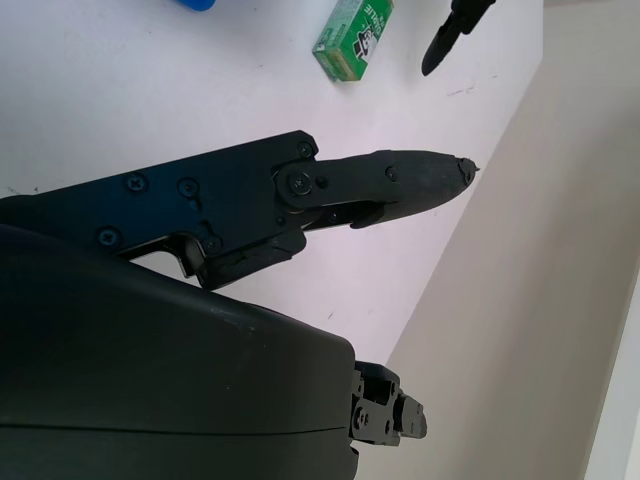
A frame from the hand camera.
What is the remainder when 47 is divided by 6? The remainder is 5.
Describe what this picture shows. A black robotic gripper reaches over a white surface with a small printed box near the top, a bit of a blue object at the edge, and a plain beige area to the right.
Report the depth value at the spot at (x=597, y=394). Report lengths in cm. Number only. 50.6
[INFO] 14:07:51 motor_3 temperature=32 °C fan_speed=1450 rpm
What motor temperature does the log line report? 32 °C
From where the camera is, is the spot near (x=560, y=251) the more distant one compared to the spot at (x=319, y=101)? yes
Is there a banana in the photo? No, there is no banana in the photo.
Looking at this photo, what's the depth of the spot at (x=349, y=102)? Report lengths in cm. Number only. 33.5
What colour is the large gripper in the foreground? The large gripper is black.
